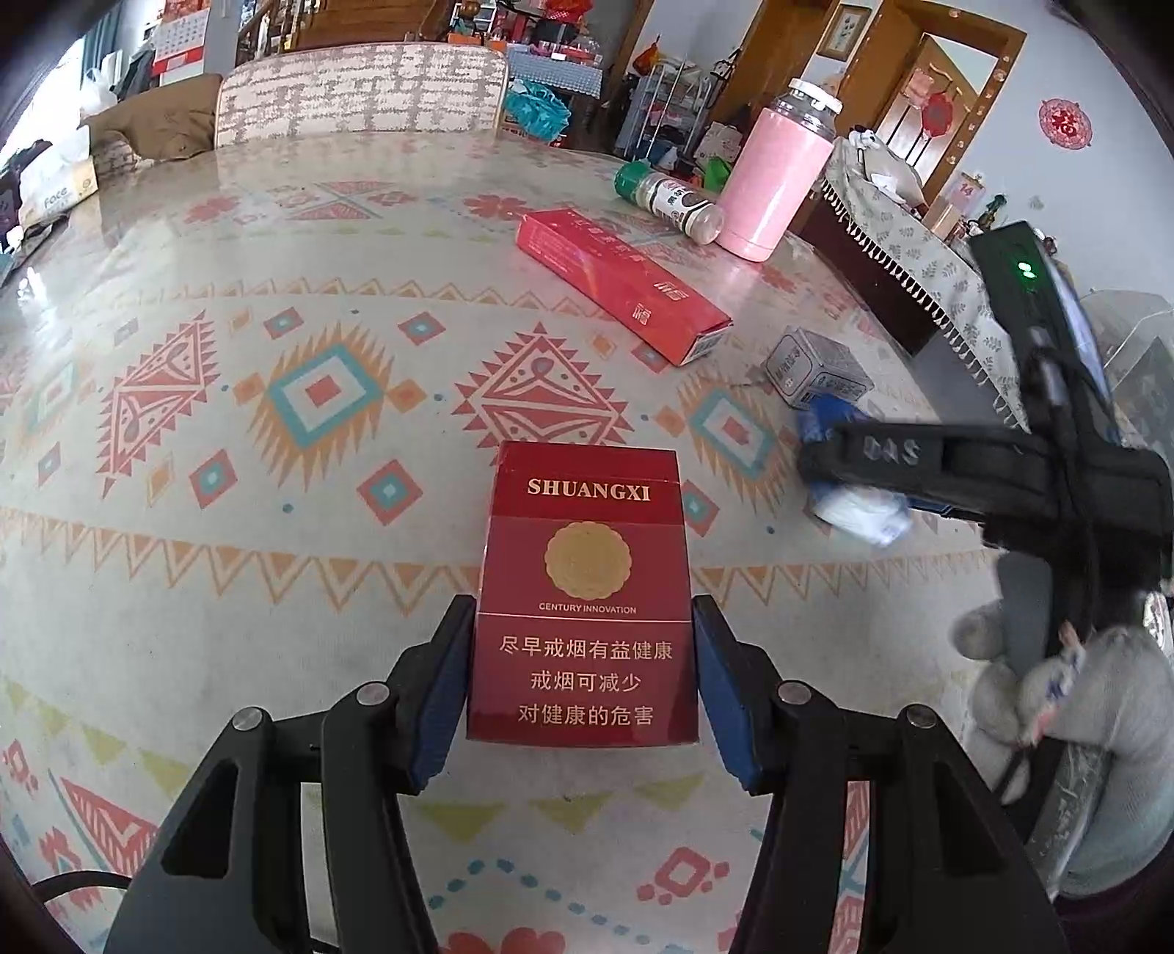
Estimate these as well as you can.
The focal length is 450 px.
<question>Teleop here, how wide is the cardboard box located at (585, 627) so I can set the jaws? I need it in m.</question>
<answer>It measures about 0.054 metres.</answer>
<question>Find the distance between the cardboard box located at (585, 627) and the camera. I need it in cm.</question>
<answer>10.7 centimetres.</answer>
